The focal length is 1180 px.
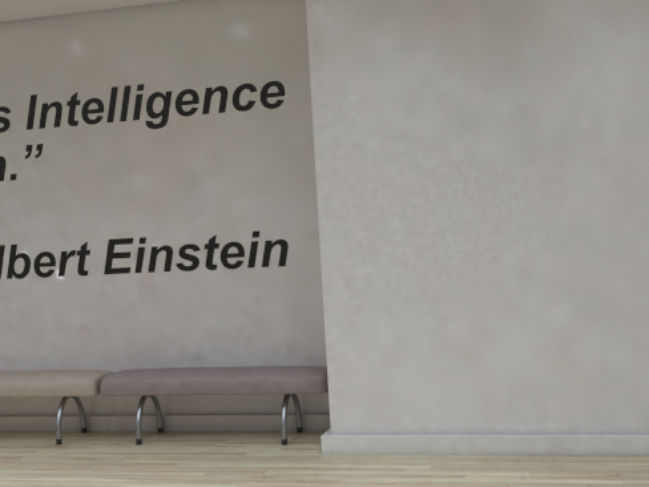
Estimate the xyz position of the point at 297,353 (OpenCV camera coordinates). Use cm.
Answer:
(-22, 87, 942)

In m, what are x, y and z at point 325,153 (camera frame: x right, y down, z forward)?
(0.00, -0.64, 8.44)

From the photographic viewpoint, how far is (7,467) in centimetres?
844

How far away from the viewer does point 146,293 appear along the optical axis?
9678 mm

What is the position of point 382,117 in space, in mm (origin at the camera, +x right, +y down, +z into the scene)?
(401, -883, 8342)

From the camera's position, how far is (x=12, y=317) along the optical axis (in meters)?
9.95

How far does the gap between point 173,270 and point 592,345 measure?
341 centimetres

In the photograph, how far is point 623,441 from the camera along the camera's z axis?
8.02 metres

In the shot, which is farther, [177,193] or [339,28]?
[177,193]

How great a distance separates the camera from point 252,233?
9459mm

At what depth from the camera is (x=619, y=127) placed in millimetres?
8006

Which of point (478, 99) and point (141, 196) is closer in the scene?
point (478, 99)

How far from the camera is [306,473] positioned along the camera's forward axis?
25.8 feet

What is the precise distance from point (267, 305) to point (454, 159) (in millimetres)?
2104

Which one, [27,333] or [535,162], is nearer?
[535,162]

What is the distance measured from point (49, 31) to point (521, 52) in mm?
4032

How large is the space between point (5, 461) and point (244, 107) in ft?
10.9

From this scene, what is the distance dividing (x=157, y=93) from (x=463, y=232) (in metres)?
2.92

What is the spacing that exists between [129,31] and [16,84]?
3.65 ft

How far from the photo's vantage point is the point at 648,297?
8.01m

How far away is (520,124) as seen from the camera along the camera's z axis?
26.7 ft
